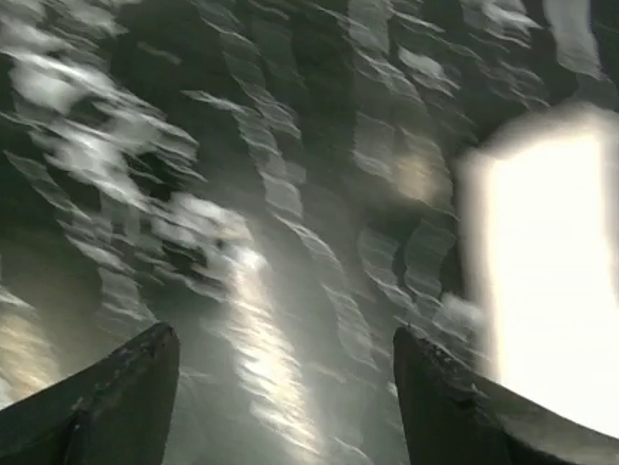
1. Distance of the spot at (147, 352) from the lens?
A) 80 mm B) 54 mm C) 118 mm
C
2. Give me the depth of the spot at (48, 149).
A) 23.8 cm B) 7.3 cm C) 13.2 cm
A
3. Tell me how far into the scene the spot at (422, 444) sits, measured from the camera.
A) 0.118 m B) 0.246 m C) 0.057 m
A
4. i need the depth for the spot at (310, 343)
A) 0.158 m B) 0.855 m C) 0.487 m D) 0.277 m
D
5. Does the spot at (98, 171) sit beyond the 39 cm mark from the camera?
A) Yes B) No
B
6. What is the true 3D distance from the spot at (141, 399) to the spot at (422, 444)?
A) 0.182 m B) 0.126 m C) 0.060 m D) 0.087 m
C
